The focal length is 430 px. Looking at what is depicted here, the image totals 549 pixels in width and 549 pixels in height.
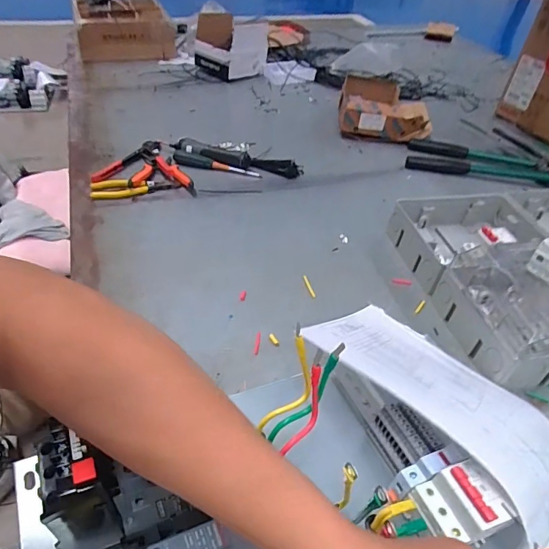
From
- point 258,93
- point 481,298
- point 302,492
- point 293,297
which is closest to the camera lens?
point 302,492

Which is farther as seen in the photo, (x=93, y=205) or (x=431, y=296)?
(x=93, y=205)

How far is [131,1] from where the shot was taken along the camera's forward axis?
1.390m

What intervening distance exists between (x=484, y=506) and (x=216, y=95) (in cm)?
112.7

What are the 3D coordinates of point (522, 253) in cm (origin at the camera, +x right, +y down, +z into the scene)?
(32.2, -1.9, 59.4)

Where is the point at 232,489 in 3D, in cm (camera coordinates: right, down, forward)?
(-2.3, 11.9, 21.5)

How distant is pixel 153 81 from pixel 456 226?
89.9 centimetres

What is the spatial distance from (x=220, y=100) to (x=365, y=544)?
1136 mm

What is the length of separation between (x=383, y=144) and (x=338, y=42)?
2.841 ft

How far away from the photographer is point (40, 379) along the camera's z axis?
21.5 centimetres

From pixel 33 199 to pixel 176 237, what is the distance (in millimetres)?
586

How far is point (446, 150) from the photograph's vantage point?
1.016 meters

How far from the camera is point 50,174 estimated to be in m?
1.088

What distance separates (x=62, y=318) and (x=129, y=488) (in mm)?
143

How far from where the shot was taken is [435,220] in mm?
791

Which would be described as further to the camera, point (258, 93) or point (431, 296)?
point (258, 93)

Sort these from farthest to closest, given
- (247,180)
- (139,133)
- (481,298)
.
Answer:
(139,133)
(247,180)
(481,298)

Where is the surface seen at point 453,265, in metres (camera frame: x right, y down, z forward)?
(0.246, -0.004, 0.621)

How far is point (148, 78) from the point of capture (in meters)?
1.233

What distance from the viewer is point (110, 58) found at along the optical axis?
4.393 feet

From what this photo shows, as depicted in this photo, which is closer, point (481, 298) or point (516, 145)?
point (481, 298)

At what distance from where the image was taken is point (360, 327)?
516 mm

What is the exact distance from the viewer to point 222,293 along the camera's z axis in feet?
1.996
